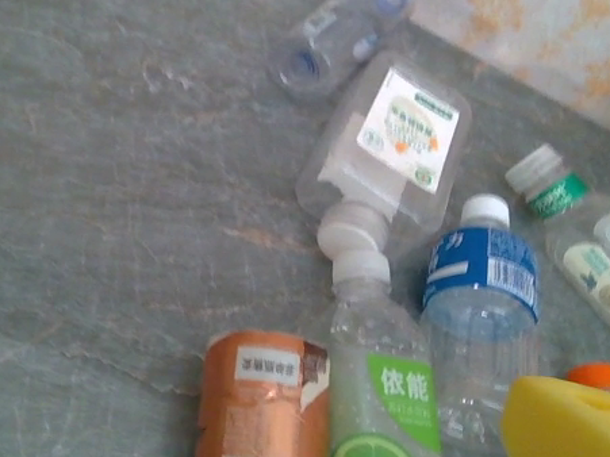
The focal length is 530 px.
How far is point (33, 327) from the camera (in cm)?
25.8
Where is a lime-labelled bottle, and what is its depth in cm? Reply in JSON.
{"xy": [387, 419], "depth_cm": 23.8}
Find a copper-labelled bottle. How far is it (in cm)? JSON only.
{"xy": [263, 433], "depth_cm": 21.3}
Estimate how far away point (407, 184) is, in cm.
32.6
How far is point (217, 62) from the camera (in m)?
0.394
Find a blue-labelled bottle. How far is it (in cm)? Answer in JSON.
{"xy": [482, 298], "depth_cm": 29.6}
